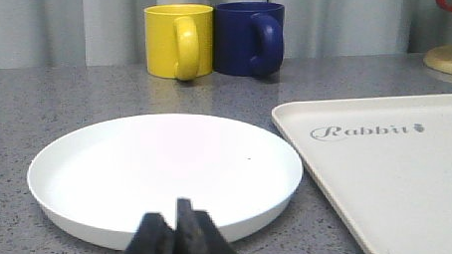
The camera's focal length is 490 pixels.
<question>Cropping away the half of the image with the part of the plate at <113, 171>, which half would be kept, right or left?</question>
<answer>right</answer>
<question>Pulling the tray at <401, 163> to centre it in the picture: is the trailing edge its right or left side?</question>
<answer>right</answer>
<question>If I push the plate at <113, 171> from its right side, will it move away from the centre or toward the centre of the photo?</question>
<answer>away from the centre</answer>
